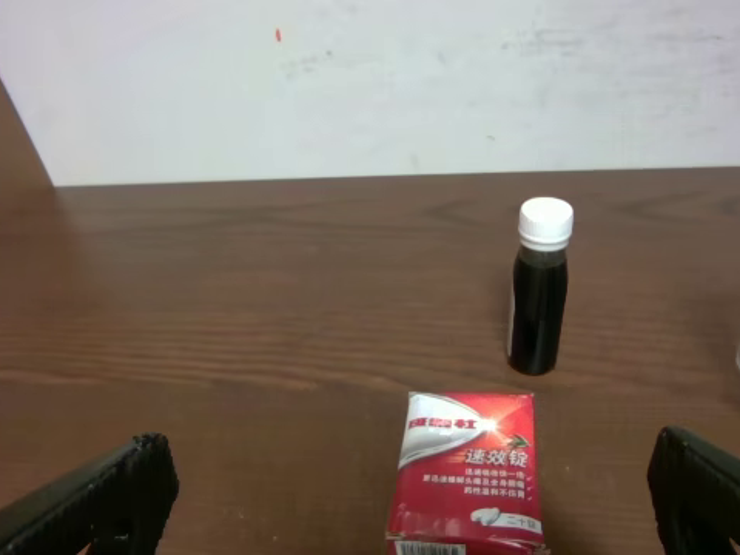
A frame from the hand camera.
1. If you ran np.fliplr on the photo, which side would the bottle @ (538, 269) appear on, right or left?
left
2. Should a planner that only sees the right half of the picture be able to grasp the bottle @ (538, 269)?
yes
